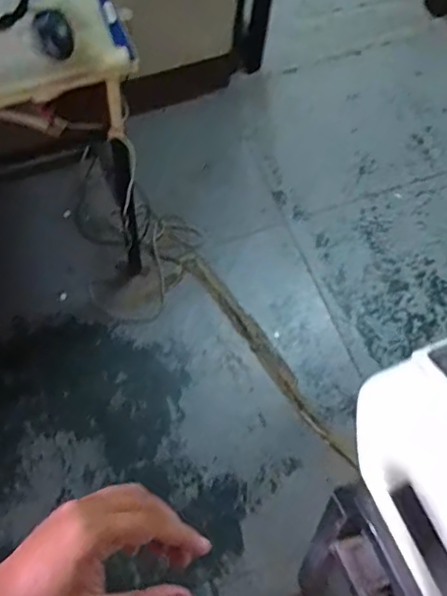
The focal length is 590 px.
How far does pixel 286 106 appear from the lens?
217.6 centimetres

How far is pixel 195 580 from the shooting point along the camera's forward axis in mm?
1414

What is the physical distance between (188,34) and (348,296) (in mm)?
967

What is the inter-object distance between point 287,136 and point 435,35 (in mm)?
857

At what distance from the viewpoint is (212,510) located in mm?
1493

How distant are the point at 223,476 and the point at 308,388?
0.356 meters

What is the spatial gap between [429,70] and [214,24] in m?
0.936

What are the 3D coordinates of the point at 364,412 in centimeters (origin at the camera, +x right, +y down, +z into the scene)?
(14.4, 11.7, 61.5)

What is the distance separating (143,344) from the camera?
1692 millimetres

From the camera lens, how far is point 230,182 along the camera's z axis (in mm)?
2012

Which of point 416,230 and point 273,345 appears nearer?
point 273,345

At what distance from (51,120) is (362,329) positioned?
105.8cm

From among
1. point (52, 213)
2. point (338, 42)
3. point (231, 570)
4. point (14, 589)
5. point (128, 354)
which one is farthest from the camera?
point (338, 42)

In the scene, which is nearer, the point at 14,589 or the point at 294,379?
the point at 14,589

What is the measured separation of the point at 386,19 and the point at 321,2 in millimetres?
277

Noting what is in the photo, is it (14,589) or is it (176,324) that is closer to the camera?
(14,589)

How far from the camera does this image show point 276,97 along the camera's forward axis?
2.185 metres

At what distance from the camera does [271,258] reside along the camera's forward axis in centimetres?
185.1

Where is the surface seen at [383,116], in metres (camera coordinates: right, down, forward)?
(0.577, -0.656, 2.193)

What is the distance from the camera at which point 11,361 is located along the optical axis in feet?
5.339

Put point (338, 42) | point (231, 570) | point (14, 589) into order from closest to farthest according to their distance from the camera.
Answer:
1. point (14, 589)
2. point (231, 570)
3. point (338, 42)

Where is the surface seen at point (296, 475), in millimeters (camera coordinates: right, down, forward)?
(189, 461, 1546)

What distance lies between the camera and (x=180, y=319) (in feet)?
5.681
